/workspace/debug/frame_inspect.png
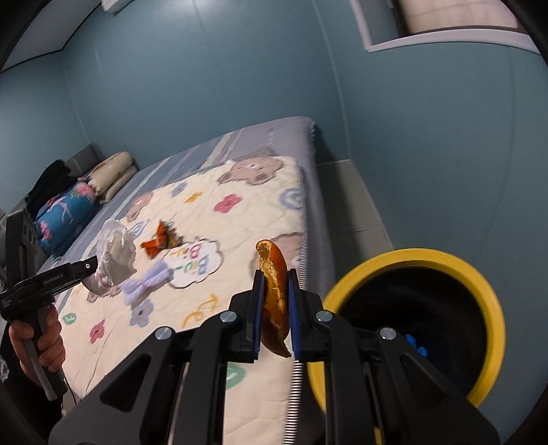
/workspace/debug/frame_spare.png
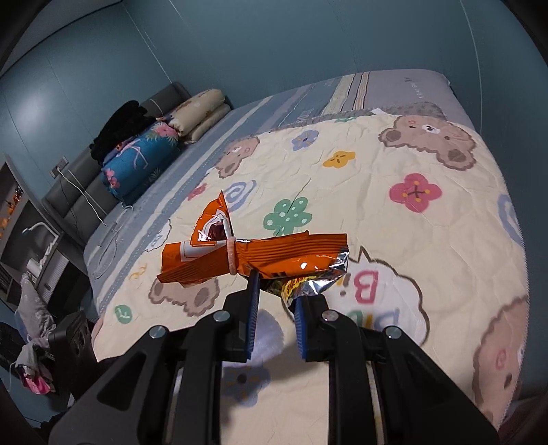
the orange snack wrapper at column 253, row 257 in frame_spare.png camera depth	12 cm
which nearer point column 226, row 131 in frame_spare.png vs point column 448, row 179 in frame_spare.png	Point column 448, row 179 in frame_spare.png
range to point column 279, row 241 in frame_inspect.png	41 cm
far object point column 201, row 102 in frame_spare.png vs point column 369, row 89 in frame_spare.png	Point column 201, row 102 in frame_spare.png
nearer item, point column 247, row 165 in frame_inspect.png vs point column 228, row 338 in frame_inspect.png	Point column 228, row 338 in frame_inspect.png
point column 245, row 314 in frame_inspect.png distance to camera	8 cm
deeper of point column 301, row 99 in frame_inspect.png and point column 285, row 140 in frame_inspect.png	Point column 301, row 99 in frame_inspect.png
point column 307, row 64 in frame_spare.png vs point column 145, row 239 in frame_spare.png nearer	Point column 145, row 239 in frame_spare.png
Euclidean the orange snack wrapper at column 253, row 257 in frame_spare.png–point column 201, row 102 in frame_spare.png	182 cm
